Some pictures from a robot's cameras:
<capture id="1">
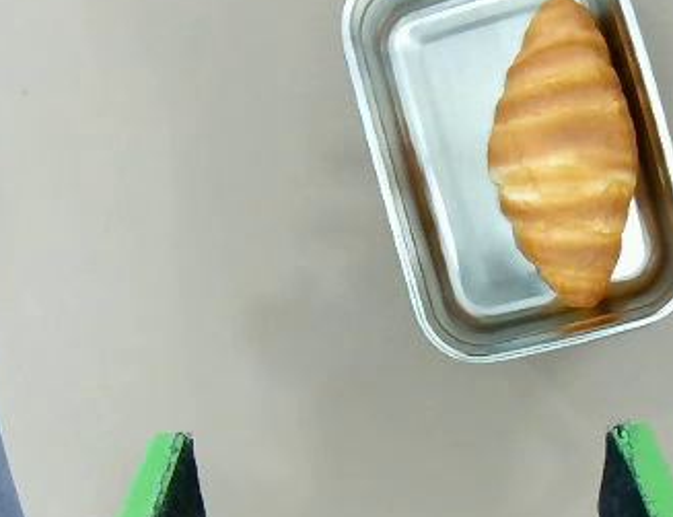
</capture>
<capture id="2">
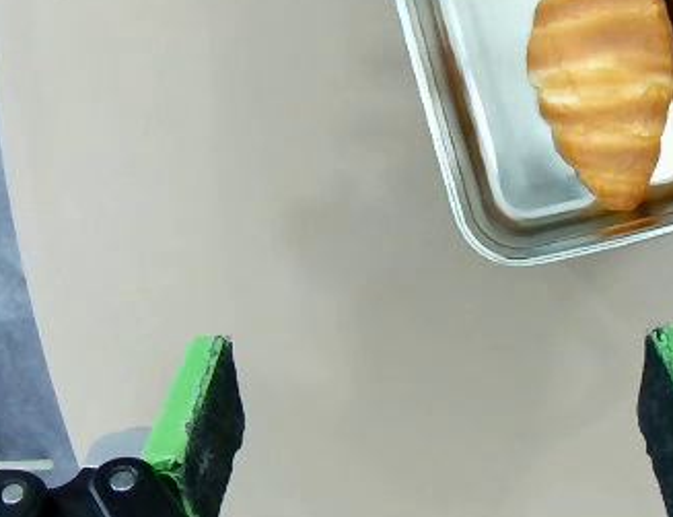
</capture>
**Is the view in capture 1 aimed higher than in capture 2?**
yes

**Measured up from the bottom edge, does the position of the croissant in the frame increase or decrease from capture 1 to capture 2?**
increase

